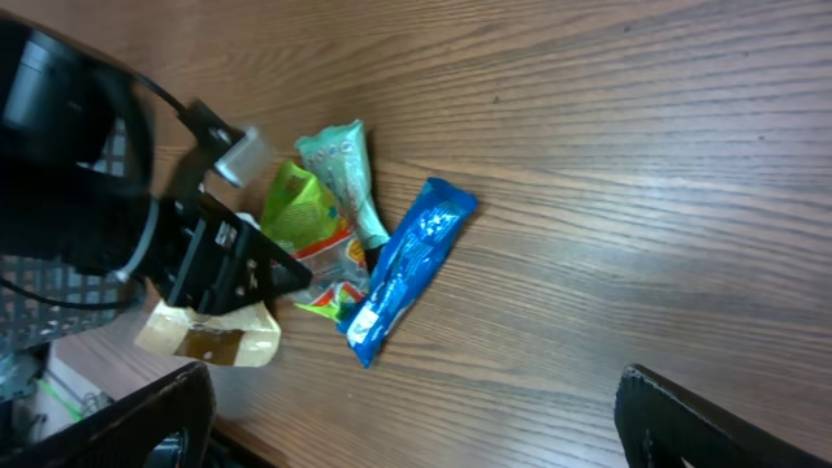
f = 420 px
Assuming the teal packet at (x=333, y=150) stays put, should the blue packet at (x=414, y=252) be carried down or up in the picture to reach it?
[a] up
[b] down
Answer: a
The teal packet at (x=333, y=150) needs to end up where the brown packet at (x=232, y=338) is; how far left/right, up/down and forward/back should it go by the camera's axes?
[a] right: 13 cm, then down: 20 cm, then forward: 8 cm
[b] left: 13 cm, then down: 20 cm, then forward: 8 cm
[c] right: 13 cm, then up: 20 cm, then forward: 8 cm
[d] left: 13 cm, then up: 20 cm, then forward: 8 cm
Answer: b
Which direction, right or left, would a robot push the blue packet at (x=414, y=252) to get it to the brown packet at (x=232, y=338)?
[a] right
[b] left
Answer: b
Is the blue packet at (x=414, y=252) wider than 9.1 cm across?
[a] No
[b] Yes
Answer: a
